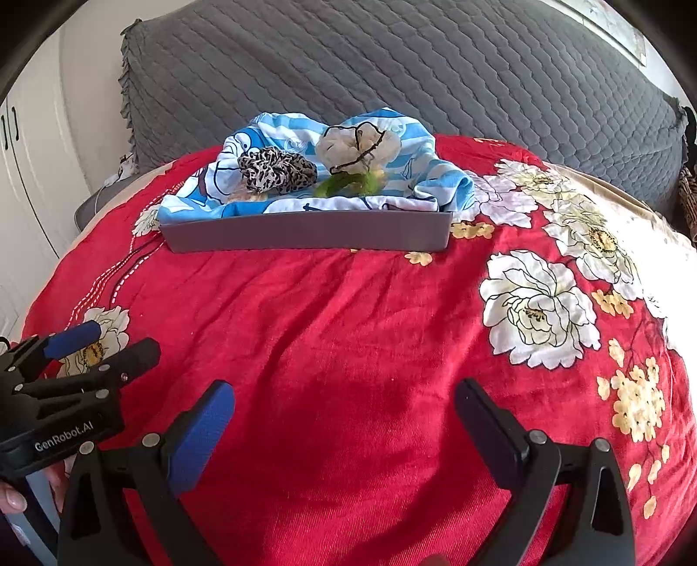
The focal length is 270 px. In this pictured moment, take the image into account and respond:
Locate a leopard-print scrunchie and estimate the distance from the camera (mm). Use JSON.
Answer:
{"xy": [275, 170], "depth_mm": 263}

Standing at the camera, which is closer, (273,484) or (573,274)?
(273,484)

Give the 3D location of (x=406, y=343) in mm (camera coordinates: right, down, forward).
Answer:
(36, 23, 154)

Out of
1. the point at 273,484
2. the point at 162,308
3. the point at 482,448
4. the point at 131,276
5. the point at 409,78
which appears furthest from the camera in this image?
the point at 409,78

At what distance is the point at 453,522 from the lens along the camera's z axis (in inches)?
3.27

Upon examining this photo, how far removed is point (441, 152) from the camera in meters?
0.364

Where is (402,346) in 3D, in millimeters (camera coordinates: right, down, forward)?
(33, 25, 153)

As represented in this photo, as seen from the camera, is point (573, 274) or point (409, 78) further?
point (409, 78)

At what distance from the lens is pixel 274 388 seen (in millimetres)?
143

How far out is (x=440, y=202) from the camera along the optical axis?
181 mm

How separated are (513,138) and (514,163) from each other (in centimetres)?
29.4

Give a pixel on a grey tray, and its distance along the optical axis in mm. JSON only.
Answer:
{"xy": [305, 235], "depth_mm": 222}

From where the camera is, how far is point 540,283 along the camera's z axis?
0.166m

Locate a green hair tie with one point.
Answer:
[349,182]

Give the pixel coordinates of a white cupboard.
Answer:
(25, 174)

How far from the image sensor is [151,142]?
538 millimetres

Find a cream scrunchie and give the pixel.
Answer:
(356, 144)

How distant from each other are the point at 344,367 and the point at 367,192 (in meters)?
0.154

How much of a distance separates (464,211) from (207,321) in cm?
25.6

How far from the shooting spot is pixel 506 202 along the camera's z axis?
0.250 m

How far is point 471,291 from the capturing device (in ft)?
0.554

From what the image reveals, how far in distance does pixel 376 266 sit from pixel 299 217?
0.074 m
